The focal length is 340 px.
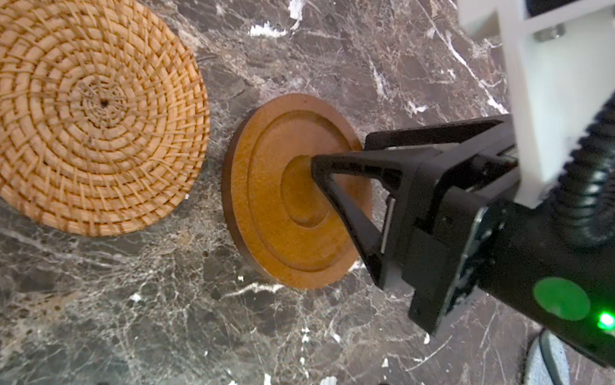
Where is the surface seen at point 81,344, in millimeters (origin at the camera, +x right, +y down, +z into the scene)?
(-97, 61, 125)

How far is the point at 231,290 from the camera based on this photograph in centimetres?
17.6

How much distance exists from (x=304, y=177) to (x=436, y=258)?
91 millimetres

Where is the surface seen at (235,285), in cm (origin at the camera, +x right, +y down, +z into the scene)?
(-4.0, 4.8, 17.8)

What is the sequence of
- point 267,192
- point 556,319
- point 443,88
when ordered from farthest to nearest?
point 443,88 → point 267,192 → point 556,319

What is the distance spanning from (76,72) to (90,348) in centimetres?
11.3

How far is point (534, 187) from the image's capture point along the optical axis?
13.9cm

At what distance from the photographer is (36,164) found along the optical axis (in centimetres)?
11.7

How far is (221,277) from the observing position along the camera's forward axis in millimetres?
173

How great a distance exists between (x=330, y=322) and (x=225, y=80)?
15.5 cm

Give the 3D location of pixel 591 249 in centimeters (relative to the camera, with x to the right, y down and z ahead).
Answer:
(9.0, 1.8, 13.0)

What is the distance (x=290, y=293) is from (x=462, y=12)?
149mm

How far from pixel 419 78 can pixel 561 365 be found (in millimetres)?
358

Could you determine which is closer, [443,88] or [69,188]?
[69,188]

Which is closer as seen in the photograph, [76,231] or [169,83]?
[76,231]

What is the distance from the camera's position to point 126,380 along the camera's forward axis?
136mm

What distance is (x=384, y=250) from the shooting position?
164 mm

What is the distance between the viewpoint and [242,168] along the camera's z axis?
0.576 ft

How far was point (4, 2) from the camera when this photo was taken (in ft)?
0.380

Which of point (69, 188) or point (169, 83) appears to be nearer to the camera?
point (69, 188)

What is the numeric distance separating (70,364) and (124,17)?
0.147 m

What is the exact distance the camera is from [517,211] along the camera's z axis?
0.471 ft

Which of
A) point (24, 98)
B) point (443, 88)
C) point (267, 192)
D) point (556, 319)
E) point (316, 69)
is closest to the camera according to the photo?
point (24, 98)
